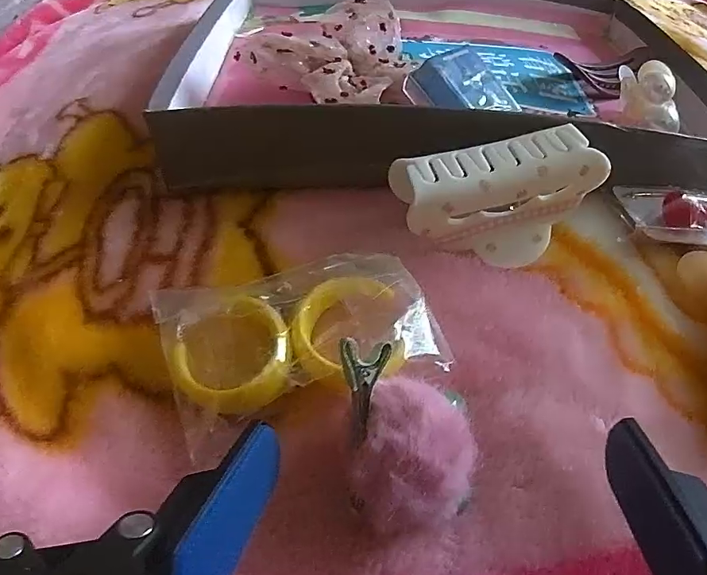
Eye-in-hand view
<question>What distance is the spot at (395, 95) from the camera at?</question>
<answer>21.0 cm</answer>
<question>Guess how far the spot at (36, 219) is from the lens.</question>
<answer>18.5 cm</answer>
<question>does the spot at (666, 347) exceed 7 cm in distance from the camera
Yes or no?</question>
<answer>Yes</answer>
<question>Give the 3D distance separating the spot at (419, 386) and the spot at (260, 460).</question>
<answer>4.5 cm</answer>
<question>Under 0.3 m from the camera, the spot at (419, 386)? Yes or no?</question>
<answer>Yes</answer>
